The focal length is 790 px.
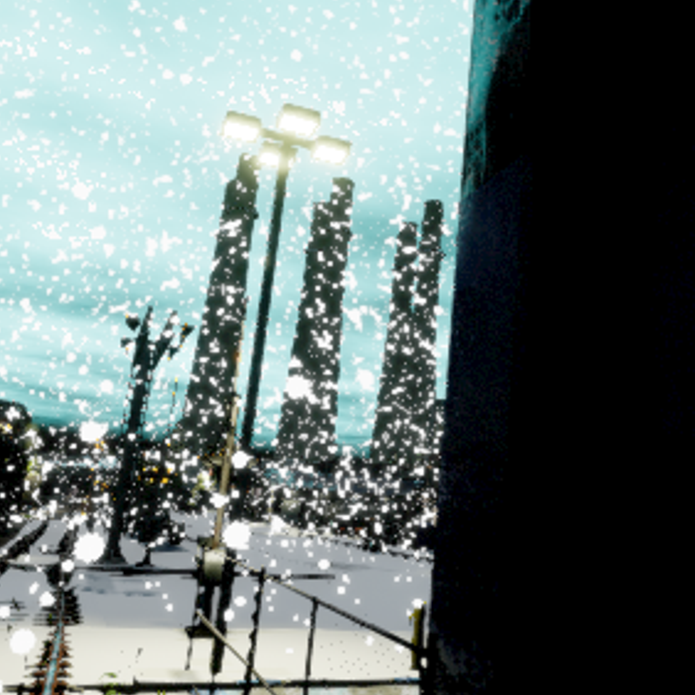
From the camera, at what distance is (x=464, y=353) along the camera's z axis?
4989 millimetres

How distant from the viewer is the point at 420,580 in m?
38.5

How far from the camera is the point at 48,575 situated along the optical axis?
28.7m

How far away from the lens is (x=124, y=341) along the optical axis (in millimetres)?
31326

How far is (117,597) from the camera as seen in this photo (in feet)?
83.2

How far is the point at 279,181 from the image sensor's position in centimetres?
1545
